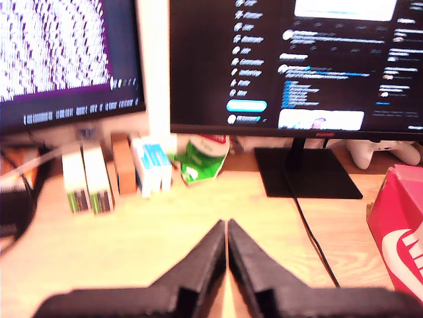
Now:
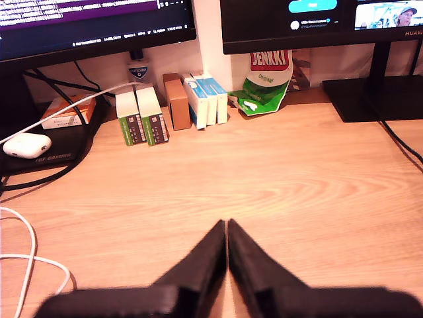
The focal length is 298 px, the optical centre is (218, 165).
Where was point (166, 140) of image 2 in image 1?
[112, 210]
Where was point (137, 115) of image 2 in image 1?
[84, 188]
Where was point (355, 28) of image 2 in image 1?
[278, 127]
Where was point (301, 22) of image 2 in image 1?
[237, 116]
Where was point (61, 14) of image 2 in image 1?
[12, 97]
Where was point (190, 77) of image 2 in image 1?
[138, 139]
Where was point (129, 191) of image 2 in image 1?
[77, 273]
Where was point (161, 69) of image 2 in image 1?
[109, 128]
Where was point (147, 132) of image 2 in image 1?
[94, 204]
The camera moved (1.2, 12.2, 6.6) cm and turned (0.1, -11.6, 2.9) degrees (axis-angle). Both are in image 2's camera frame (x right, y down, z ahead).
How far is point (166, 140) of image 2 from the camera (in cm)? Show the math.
In image 1: (112, 210)
Lens distortion: small
Corrected for the turn = (112, 210) rotated by (-0.1, 11.6, -2.9) degrees = (178, 212)
Shift in y = 212 − 140 = 72 px
Pixels from centre = 212 − 165 = 47 px
Depth = (focal length × move down − pixels from centre × move ahead) ÷ shift = (298 × 12.2 − 47 × 6.6) ÷ 72 = (3635.6 − 310.2) ÷ 72 = 3325.4 ÷ 72 = 46.2 cm
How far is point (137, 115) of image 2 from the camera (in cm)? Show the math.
In image 1: (84, 188)
Lens distortion: small
Corrected for the turn = (84, 188) rotated by (-0.1, 11.6, -2.9) degrees = (153, 192)
Shift in y = 192 − 115 = 77 px
Pixels from centre = 192 − 165 = 27 px
Depth = (focal length × move down − pixels from centre × move ahead) ÷ shift = (298 × 12.2 − 27 × 6.6) ÷ 77 = (3635.6 − 178.2) ÷ 77 = 3457.4 ÷ 77 = 44.9 cm
